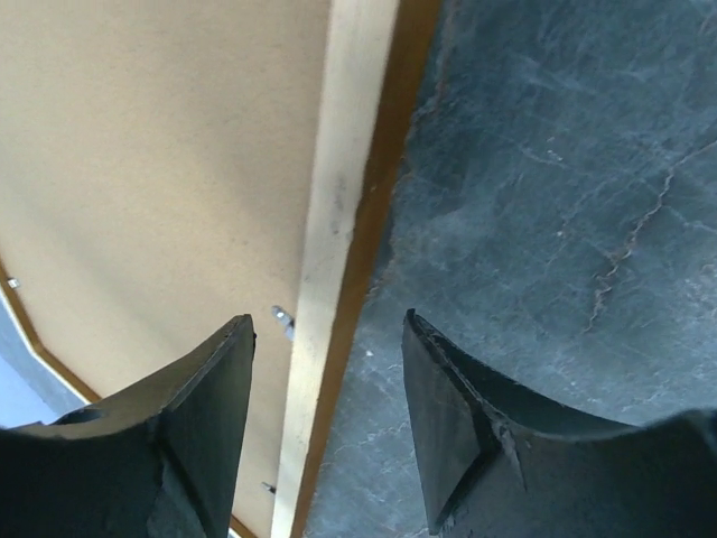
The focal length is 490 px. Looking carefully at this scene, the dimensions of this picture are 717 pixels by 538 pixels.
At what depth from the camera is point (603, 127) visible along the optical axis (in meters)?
0.103

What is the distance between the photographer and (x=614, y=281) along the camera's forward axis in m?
0.119

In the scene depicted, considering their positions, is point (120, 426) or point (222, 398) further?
point (222, 398)

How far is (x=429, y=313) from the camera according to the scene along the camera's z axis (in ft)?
0.522

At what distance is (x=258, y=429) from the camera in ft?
0.927

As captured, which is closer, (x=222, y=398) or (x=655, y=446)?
(x=655, y=446)

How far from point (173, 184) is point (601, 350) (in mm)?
165

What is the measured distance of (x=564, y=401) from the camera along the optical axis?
0.148 metres

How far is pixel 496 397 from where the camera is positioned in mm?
85

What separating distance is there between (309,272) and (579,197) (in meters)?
0.088

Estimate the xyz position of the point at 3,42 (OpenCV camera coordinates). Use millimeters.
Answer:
(-164, -105, 213)

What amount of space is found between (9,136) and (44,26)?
0.106m

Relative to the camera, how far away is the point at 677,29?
88 millimetres

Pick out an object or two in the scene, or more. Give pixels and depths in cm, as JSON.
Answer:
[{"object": "moulding", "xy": [342, 202], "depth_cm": 14.0}]

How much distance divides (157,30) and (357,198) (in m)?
0.089

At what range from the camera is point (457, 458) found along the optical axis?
0.271ft

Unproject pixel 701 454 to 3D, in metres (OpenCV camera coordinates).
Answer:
(0.023, 0.013, 0.034)

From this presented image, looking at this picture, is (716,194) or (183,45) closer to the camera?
(716,194)
